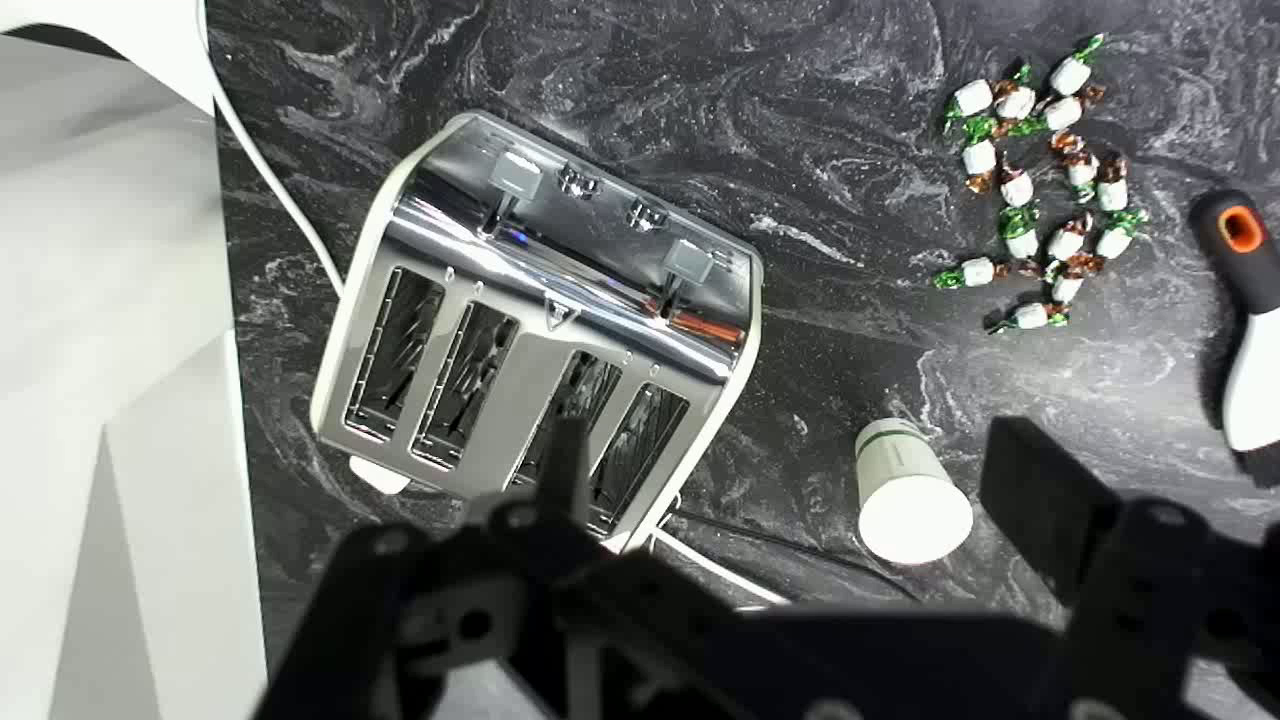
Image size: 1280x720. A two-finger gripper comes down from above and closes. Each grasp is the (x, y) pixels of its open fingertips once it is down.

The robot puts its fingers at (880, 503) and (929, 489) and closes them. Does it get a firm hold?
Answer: No

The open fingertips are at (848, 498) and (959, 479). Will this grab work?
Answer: Yes

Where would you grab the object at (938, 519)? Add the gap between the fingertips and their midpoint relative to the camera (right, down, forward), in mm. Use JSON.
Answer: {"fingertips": [[852, 513], [958, 479]], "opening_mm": 90, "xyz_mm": [217, 113, 615]}

